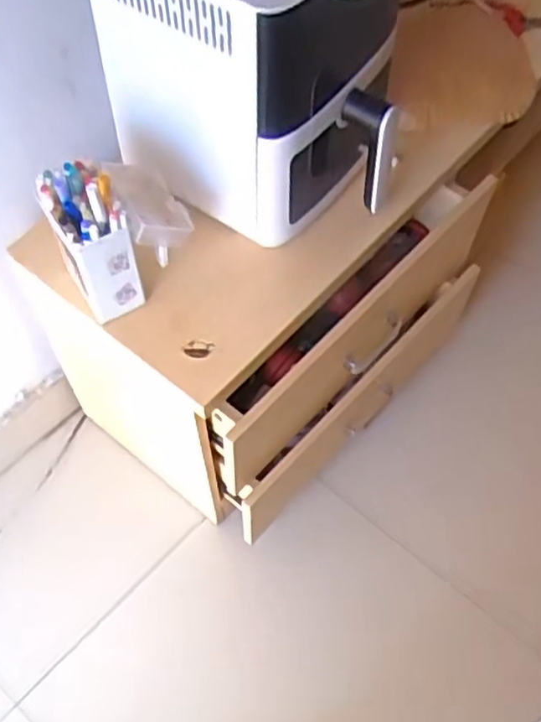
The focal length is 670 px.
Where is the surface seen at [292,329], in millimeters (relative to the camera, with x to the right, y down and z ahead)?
(24, -29, 817)

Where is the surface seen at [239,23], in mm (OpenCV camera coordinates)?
(-30, -281, 671)

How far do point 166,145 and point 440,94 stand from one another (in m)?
0.340

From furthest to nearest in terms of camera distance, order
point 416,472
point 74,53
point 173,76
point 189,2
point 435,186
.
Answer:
point 416,472 → point 435,186 → point 74,53 → point 173,76 → point 189,2

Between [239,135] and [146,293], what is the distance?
0.193 m

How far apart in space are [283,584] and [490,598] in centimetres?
37.6

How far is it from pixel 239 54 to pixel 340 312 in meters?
0.358

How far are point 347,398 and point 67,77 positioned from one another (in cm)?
53.1

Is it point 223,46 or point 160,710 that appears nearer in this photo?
point 223,46

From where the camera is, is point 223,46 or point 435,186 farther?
point 435,186

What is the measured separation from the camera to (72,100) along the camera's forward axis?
90.8 centimetres

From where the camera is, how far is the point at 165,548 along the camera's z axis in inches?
42.28

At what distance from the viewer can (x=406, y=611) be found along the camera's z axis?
1136 millimetres

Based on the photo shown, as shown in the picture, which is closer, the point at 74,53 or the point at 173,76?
the point at 173,76

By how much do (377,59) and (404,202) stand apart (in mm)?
158

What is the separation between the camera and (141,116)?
0.847m

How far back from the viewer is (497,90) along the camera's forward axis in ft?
3.300

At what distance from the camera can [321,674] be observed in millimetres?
1083

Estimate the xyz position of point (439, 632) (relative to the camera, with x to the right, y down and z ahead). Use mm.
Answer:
(298, 478, 1121)

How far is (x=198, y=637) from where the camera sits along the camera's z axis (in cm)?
106.3

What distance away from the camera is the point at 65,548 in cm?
106.8

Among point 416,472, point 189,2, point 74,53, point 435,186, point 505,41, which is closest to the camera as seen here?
point 189,2

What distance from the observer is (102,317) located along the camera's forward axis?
81.9 cm
